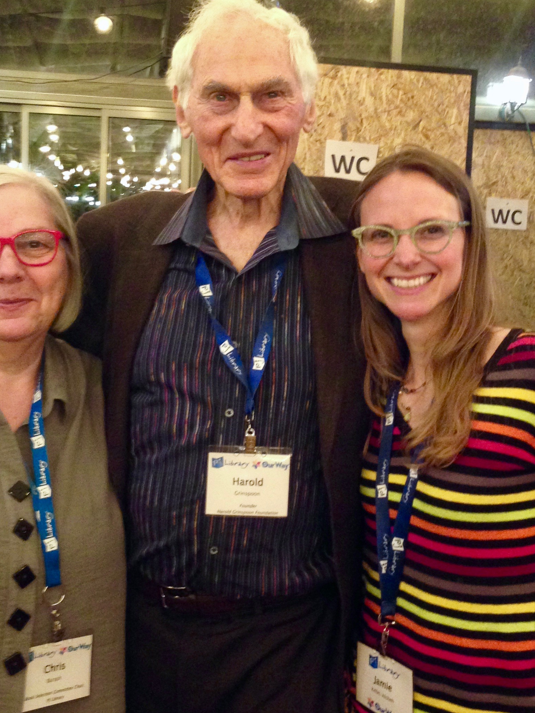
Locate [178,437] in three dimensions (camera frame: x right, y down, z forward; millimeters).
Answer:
(-189, 172, 1467)

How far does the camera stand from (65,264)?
1518mm

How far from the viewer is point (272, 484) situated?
1.43m

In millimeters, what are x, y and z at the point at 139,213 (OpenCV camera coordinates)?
(-323, -362, 1766)

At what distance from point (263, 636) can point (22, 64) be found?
16.9 feet

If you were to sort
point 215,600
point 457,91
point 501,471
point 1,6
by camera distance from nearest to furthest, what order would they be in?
point 501,471 → point 215,600 → point 457,91 → point 1,6

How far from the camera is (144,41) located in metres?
5.39

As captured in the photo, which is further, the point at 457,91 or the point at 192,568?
the point at 457,91

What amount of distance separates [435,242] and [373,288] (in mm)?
153

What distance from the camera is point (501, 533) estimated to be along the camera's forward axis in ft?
3.94

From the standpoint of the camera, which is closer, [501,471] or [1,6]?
[501,471]

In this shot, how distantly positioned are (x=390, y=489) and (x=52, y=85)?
16.3 feet

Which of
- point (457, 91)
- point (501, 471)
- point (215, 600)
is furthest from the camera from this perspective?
point (457, 91)

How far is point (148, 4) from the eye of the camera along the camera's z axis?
17.6ft

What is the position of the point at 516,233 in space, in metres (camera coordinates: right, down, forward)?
(1.89, -0.94, 5.41)

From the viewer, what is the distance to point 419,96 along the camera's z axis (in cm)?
373

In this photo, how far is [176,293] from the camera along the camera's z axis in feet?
5.22

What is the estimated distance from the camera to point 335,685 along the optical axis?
4.78 ft

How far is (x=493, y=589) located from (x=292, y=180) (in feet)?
3.34

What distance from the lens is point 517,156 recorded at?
5.46 m

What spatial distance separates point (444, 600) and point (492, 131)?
16.1ft

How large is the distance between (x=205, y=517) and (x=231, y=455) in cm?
14
